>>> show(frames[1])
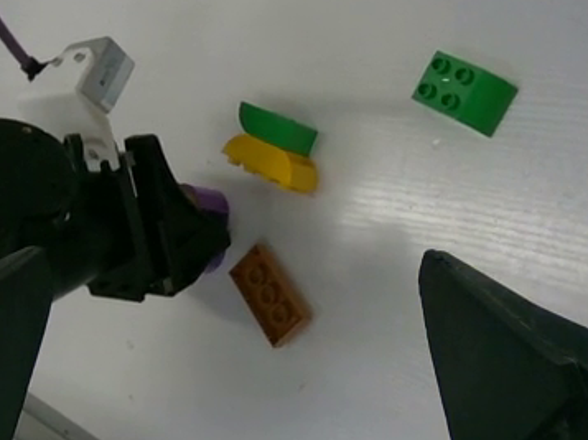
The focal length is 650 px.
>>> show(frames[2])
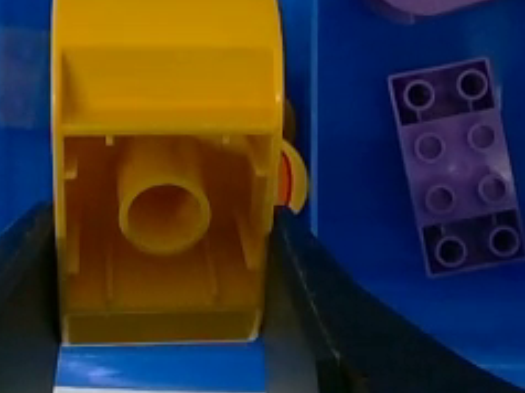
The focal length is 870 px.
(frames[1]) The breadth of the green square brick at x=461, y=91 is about 3.1 cm.
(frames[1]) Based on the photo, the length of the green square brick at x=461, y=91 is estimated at 5.1 cm.
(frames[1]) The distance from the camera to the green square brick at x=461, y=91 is 36.2 cm.
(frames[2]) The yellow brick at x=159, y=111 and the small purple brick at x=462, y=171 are 16.8 cm apart.
